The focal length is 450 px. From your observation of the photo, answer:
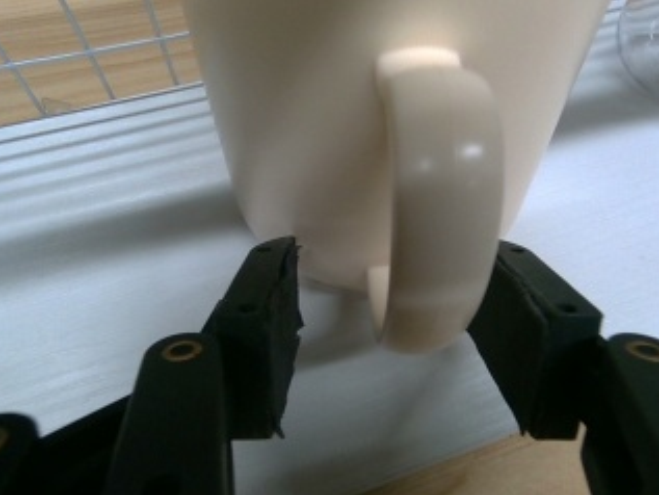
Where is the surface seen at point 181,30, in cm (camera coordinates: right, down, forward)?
(-7.2, -10.6, 22.1)

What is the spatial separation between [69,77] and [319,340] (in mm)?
172

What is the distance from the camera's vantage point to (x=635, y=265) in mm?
127

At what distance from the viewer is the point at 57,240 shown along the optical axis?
0.457ft

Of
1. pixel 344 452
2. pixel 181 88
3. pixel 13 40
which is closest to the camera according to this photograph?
pixel 344 452

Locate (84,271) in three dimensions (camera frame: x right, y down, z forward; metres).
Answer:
(-0.072, 0.007, 0.133)

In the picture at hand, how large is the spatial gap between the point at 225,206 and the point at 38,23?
17.3 cm

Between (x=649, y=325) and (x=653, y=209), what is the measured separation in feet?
0.135

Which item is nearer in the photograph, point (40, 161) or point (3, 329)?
point (3, 329)

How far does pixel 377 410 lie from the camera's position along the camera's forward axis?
11.0 centimetres

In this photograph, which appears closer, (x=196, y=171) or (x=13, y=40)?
(x=196, y=171)

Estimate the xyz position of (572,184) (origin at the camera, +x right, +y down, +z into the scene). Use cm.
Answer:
(7.9, -2.1, 14.3)

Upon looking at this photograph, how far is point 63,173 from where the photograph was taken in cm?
15.4

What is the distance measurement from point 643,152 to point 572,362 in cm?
11.7

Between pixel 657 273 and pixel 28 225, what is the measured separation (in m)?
0.190

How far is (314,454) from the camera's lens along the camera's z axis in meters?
0.106

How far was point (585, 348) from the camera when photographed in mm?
68

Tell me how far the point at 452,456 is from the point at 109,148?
0.146 m

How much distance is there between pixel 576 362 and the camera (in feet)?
0.225

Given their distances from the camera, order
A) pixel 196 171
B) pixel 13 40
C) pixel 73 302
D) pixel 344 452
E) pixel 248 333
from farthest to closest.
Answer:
1. pixel 13 40
2. pixel 196 171
3. pixel 73 302
4. pixel 344 452
5. pixel 248 333

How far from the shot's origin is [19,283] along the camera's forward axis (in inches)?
5.20

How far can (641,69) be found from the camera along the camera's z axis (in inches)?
6.26
